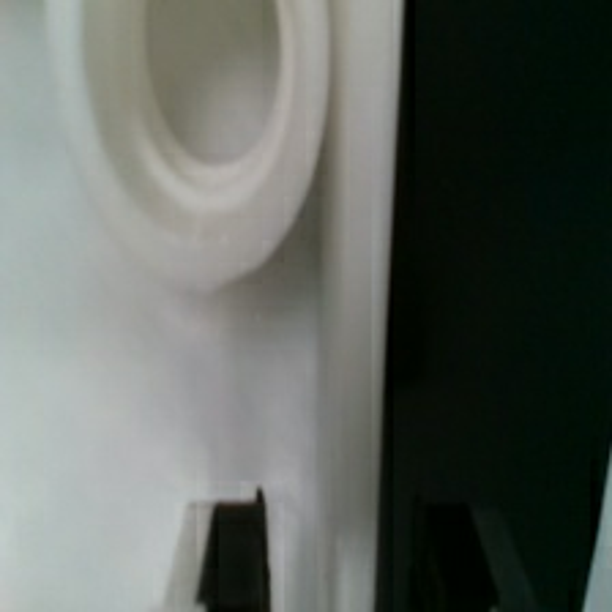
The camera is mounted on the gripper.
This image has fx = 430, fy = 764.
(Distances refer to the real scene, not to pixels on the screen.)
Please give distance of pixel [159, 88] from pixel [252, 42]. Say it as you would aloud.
Two centimetres

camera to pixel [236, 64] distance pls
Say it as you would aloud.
Ten centimetres

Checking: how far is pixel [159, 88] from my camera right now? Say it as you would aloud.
Ten centimetres

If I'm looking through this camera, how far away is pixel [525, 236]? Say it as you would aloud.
Eleven centimetres

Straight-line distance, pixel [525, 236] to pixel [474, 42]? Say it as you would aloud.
Three centimetres

